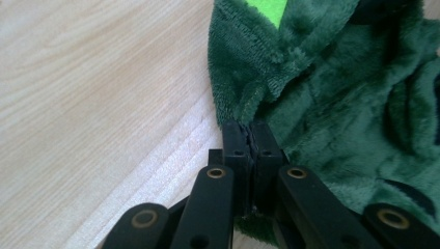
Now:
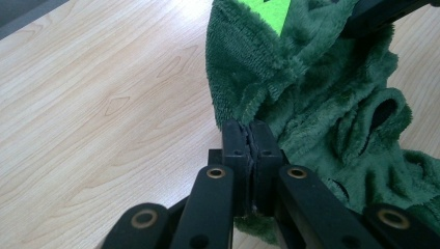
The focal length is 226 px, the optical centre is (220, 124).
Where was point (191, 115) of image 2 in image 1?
[101, 27]
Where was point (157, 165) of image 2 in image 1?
[48, 99]
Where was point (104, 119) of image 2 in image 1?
out of view
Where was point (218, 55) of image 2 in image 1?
moved
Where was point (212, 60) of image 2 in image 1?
moved
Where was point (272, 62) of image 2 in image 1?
moved
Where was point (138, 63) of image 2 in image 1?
out of view
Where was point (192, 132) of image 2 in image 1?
[103, 50]
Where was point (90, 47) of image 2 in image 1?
out of view
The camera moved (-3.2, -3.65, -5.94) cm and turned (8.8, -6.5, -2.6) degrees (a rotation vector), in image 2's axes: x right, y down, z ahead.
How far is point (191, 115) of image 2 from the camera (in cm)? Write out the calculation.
Same point in image 1: (101, 27)
Lens distortion: small
Corrected for the turn = (101, 27) rotated by (-8.8, 6.5, 2.6) degrees = (140, 65)
Parallax in x = 140 - 191 = -51 px
Pixels from centre = 140 - 220 = -80 px
Depth = (focal length * move right - pixels from centre * move ahead) / parallax = (226 * (-3.2) - (-80) * (-5.94)) / (-51) = (-723.2 - 475.2) / (-51) = -1198.4 / (-51) = 23.5 cm
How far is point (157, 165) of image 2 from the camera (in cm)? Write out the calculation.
Same point in image 1: (48, 99)
Lens distortion: small
Corrected for the turn = (48, 99) rotated by (-8.8, 6.5, 2.6) degrees = (87, 128)
Parallax in x = 87 - 157 = -70 px
Pixels from centre = 87 - 220 = -133 px
Depth = (focal length * move right - pixels from centre * move ahead) / parallax = (226 * (-3.2) - (-133) * (-5.94)) / (-70) = (-723.2 - 790.02) / (-70) = -1513.22 / (-70) = 21.6 cm
